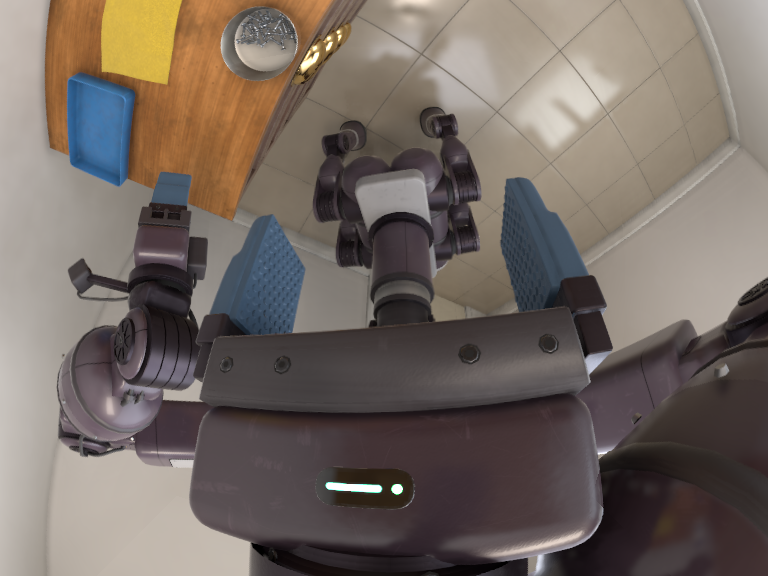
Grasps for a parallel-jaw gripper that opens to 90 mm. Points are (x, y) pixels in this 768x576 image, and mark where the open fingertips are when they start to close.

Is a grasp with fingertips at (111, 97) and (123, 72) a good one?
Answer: Yes

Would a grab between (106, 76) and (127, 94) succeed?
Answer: No

